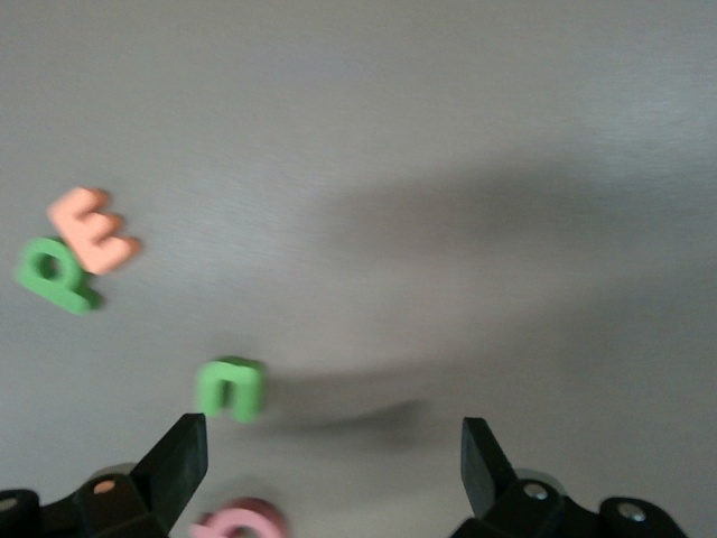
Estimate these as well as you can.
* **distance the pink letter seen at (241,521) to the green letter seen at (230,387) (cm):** 5.7
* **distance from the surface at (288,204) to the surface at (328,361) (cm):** 6.5
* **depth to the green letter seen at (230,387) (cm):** 18.1
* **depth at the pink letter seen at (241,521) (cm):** 18.1
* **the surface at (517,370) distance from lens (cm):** 16.9
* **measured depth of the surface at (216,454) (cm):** 18.6
